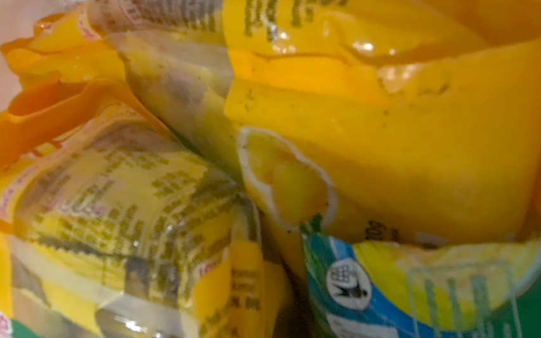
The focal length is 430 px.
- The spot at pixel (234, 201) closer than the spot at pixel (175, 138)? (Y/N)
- Y
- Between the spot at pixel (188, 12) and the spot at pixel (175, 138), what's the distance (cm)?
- 3.7 centimetres
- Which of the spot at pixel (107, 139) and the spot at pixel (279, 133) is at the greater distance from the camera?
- the spot at pixel (107, 139)
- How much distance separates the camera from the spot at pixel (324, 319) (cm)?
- 10.3 centimetres
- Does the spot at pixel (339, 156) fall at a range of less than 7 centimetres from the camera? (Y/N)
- N
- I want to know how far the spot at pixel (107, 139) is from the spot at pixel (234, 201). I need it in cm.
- 4.9 centimetres
